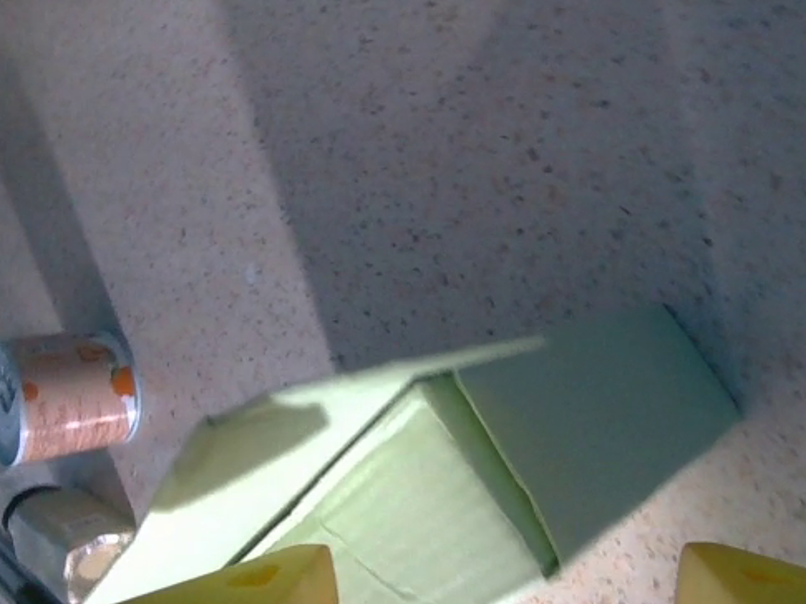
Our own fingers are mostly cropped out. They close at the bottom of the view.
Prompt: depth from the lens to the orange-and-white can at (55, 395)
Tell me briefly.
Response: I'd say 14 inches.

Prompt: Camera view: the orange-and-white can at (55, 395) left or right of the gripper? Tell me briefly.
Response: Left.

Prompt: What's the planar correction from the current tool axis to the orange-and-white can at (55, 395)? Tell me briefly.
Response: The gripper should go 10 inches left and 5 inches down.

